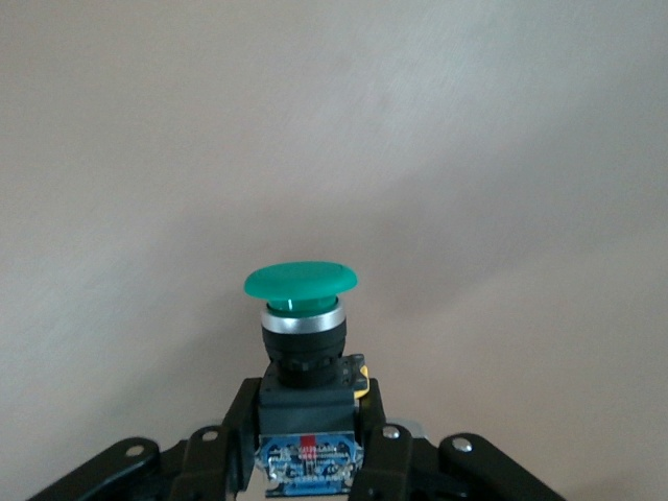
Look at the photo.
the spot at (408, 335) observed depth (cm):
25
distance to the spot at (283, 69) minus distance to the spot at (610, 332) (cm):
-3
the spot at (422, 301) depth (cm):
25
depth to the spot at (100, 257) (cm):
24
